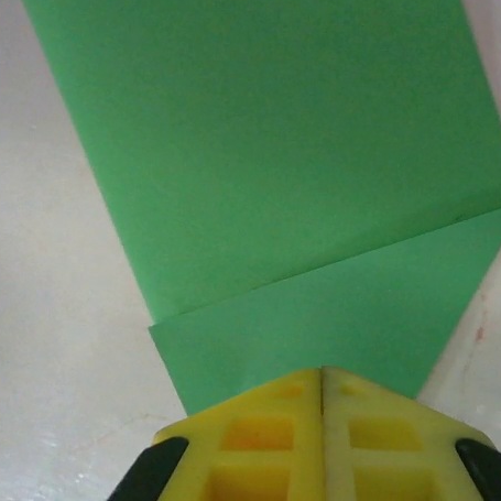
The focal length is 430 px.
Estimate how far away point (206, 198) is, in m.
0.117
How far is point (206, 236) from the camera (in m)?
0.119
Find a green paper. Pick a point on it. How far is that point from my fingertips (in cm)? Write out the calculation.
Where the fingertips would meet: pixel (322, 391), depth ≈ 9.4 cm
Green paper: pixel (280, 126), depth ≈ 10.8 cm
Forward = object depth − fingertip depth = 10.8 − 9.4 = 1.4 cm
Right of the fingertips ≈ -1.0 cm
Down from the fingertips ≈ -6.1 cm
Distance = √(forward² + right² + down²) = √(1.4² + (-1.0)² + (-6.1)²) = 6.3 cm
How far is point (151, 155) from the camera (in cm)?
12.1
